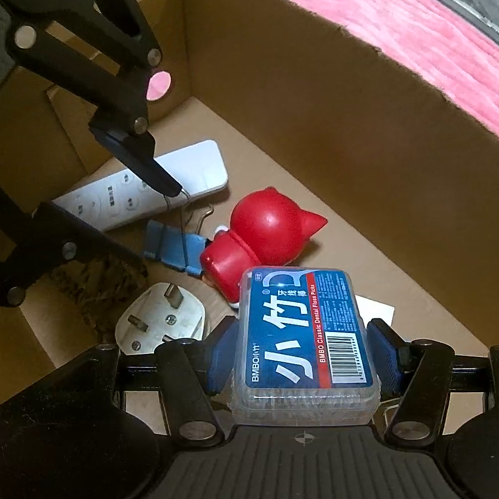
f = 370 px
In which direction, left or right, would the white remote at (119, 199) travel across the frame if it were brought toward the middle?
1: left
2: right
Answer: 2
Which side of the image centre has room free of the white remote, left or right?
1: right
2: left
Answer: 1
